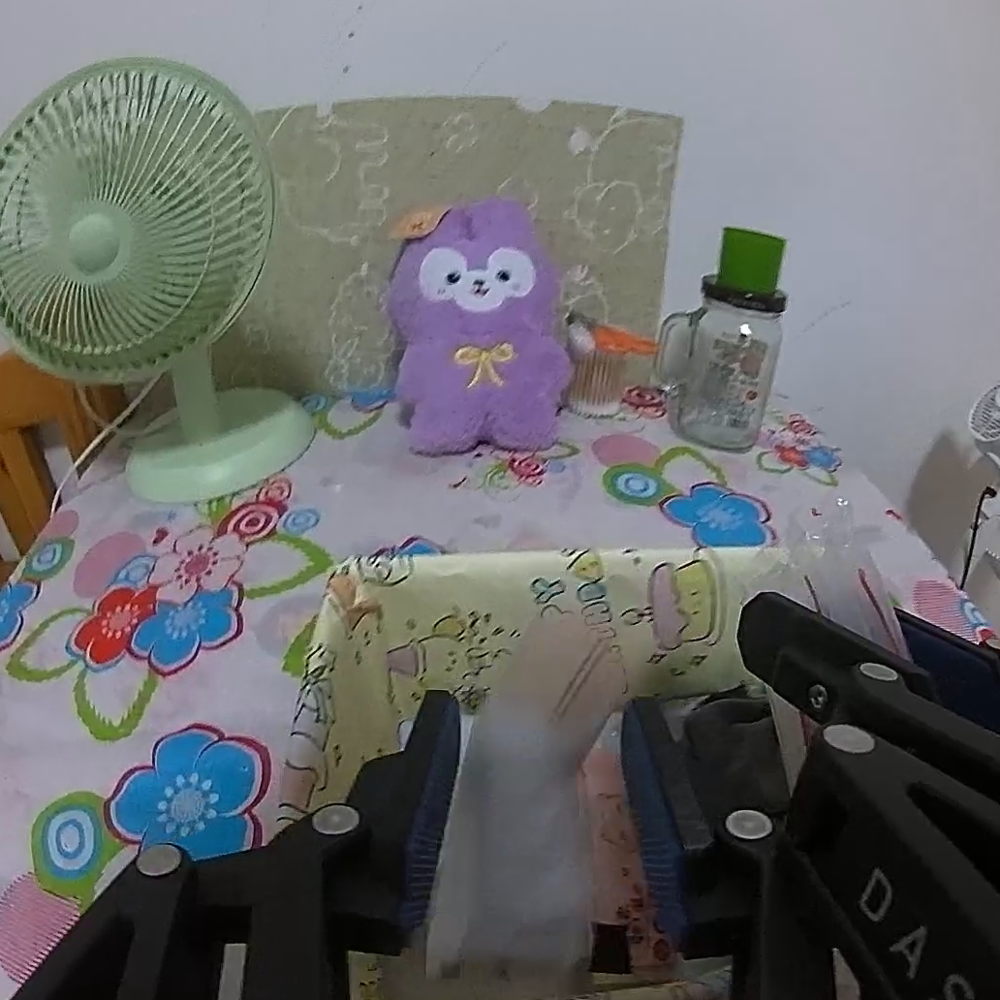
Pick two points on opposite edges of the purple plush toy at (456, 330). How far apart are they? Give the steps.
Actual span ~ 12.2 cm
Edge pixels: (400, 336), (555, 320)
Span in pixels = sqrt((555 - 400)**2 + (336 - 320)**2) = 156 px
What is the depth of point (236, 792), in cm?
22.5
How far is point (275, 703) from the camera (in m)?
0.265
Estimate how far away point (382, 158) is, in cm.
42.2
